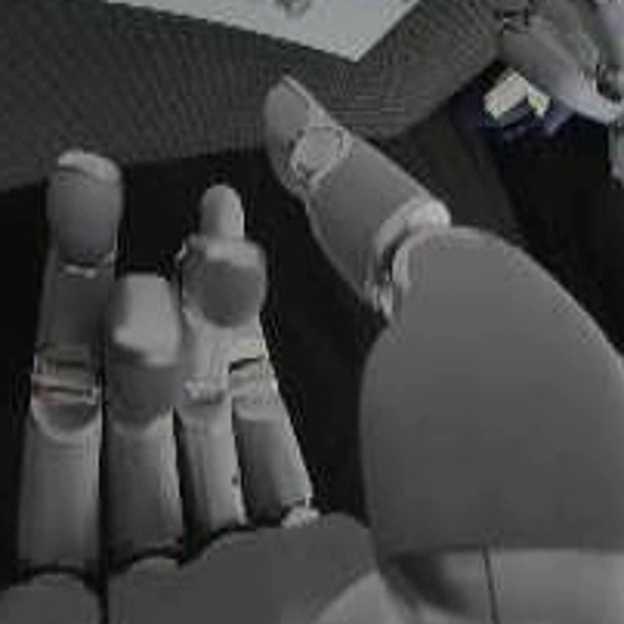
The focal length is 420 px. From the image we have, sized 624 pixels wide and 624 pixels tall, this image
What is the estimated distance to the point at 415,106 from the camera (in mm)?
614

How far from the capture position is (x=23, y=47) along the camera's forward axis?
14.5cm

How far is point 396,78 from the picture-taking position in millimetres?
465

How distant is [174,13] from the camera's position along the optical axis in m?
0.188

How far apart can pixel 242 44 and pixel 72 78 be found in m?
0.112

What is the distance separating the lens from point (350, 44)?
323 millimetres

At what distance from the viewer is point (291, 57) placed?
29.7 cm

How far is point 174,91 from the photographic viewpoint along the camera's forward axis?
0.823ft

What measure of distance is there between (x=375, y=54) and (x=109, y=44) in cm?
26.9

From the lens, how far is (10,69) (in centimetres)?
15.0

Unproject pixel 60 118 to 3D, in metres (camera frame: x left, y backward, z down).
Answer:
(0.144, -0.202, -0.086)

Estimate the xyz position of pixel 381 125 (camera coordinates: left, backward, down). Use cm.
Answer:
(-10.6, -60.2, -22.7)

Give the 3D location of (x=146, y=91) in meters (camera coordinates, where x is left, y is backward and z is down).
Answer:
(0.103, -0.231, -0.108)

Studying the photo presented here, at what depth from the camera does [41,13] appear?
138 mm
